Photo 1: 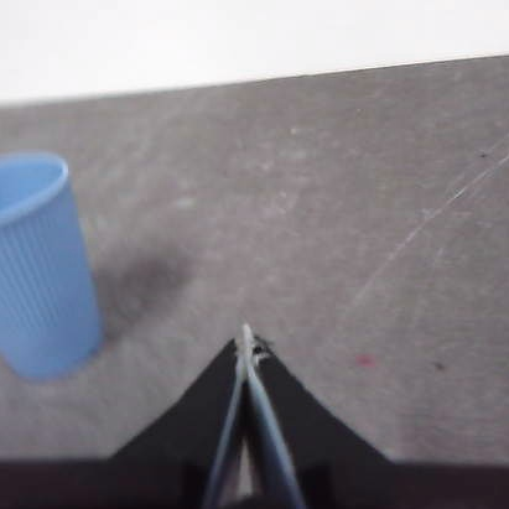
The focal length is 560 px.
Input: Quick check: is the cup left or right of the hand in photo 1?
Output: Left
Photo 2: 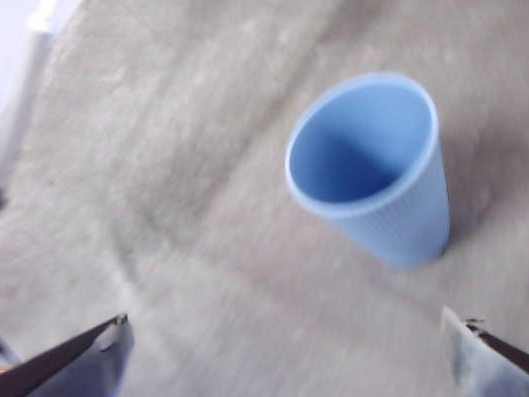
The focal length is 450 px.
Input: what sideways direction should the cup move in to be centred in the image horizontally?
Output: Left
